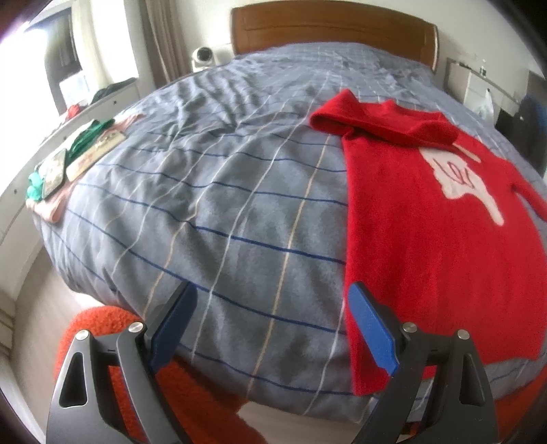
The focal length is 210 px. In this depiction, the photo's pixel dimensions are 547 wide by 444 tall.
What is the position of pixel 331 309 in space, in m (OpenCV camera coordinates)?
(0.037, 0.053, 0.121)

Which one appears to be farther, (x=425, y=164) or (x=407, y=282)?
(x=425, y=164)

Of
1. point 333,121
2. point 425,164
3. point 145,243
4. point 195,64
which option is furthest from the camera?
point 195,64

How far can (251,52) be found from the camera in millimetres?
1158

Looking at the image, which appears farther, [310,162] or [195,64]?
[195,64]

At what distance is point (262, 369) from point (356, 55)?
1.37m

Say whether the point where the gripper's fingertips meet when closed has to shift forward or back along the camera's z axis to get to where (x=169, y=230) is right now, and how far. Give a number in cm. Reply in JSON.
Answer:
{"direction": "forward", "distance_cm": 2.6}

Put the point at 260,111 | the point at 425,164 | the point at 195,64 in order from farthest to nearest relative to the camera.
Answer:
1. the point at 195,64
2. the point at 260,111
3. the point at 425,164

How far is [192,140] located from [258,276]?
208 mm

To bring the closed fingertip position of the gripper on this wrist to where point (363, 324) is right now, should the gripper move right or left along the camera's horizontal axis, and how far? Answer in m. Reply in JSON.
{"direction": "right", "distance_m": 0.045}

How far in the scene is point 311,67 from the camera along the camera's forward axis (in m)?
0.66

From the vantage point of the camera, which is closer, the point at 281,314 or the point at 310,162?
the point at 281,314

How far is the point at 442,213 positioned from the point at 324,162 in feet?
0.40

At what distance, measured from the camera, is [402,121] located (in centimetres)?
25.5

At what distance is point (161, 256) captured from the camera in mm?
145

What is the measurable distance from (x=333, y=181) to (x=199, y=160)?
14.3 centimetres

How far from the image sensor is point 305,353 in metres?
0.11

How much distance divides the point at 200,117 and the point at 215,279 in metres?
0.29

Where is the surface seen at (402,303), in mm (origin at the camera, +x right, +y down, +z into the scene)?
(81, 48, 105)

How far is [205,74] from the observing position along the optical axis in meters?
0.62

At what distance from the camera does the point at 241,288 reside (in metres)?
0.13

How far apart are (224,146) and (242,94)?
0.24 metres

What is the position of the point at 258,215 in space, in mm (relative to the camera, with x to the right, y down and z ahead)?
(-10, -8, 159)

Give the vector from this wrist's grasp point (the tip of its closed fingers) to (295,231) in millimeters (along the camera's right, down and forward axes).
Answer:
(17, -31, 18)

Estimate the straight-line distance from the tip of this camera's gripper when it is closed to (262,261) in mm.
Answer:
16

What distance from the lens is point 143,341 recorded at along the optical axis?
61mm

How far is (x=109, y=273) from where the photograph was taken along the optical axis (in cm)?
13.7
